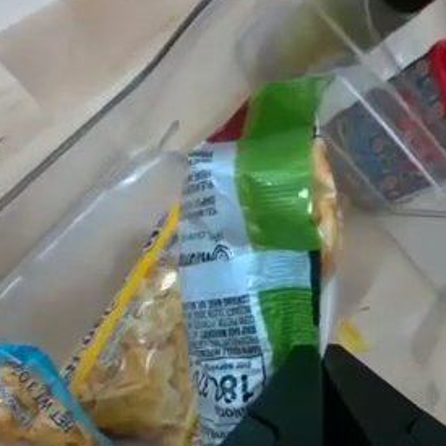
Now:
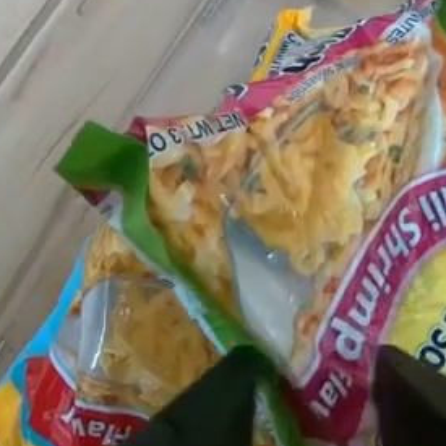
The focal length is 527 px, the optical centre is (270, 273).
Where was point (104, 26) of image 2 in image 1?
[15, 172]
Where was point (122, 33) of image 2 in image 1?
[31, 181]
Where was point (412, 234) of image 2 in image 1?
hidden
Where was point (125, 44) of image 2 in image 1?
[31, 191]
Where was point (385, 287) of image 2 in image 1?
out of view
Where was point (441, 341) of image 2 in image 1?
out of view
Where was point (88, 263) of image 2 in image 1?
out of view
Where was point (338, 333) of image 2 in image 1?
out of view
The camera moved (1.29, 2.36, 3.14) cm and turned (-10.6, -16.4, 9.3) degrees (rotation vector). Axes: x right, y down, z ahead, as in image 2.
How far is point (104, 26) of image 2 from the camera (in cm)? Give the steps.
Match in image 1: (15, 172)
Lens distortion: small
Corrected for the turn = (15, 172) rotated by (10.6, 16.4, -9.3) degrees = (156, 110)
Parallax in y = 110 - 26 = 84 px
Pixels from centre = 110 - 273 = -163 px
Depth = (focal length * move down - pixels from centre * move ahead) / parallax = (527 * 2.36 - (-163) * 3.14) / 84 = (1243.72 - (-511.82)) / 84 = 1755.54 / 84 = 20.9 cm
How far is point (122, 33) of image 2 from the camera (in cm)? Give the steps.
Match in image 1: (31, 181)
Lens distortion: small
Corrected for the turn = (31, 181) rotated by (10.6, 16.4, -9.3) degrees = (171, 116)
Parallax in y = 116 - 33 = 83 px
Pixels from centre = 116 - 273 = -157 px
Depth = (focal length * move down - pixels from centre * move ahead) / parallax = (527 * 2.36 - (-157) * 3.14) / 83 = (1243.72 - (-492.98)) / 83 = 1736.7 / 83 = 20.9 cm
